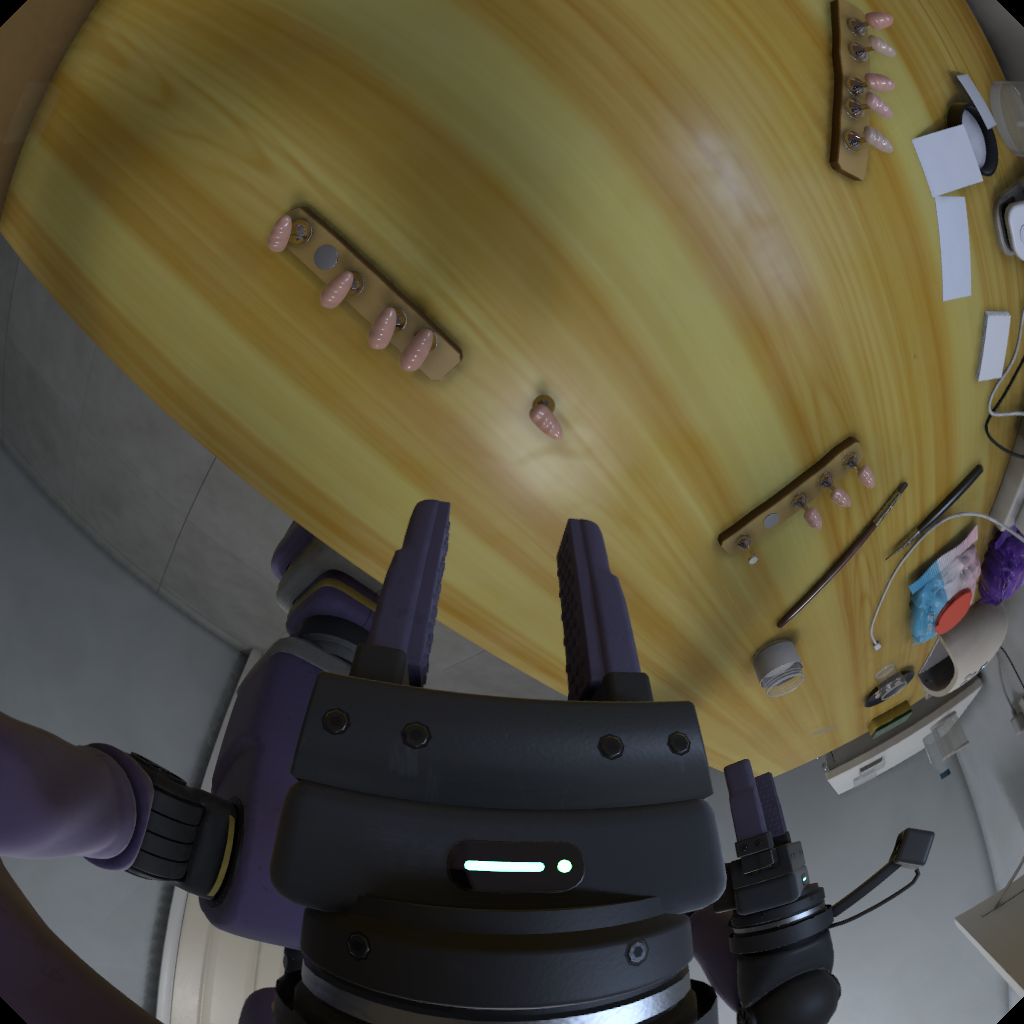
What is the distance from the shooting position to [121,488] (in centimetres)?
113.5

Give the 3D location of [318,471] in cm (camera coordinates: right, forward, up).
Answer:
(-11.4, 23.1, 2.4)

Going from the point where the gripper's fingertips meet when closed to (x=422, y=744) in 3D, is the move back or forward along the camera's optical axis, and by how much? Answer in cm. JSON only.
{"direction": "back", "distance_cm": 7.3}

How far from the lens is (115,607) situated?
1290mm

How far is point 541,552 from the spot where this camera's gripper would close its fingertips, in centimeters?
14.1

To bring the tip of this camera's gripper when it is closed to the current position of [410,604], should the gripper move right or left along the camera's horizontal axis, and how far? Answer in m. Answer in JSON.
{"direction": "left", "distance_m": 0.021}

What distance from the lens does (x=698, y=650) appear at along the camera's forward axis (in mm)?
345

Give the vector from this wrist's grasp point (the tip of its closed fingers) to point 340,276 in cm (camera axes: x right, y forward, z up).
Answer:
(-6.5, 0.9, 9.8)

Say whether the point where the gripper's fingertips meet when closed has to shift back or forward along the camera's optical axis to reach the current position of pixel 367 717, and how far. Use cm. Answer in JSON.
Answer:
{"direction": "back", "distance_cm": 7.1}

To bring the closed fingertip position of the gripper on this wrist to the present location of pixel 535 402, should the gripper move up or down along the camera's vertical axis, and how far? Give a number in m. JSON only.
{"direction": "up", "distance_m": 0.059}

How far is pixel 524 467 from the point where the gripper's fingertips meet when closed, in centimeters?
10.4

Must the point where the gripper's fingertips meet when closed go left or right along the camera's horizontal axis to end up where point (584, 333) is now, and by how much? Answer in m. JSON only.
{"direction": "right", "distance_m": 0.035}

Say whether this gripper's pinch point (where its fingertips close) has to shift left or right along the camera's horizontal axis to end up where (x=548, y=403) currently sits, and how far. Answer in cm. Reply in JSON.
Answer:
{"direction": "right", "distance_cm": 1.9}

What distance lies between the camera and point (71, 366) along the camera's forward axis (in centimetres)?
81.9

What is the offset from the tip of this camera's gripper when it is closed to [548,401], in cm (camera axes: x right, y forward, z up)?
(2.0, 7.1, 5.9)

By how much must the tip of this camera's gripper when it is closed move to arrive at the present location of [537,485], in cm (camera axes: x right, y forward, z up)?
(1.6, 10.7, 2.0)

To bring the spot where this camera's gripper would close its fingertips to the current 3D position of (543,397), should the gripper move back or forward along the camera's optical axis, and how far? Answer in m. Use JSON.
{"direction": "forward", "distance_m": 0.071}
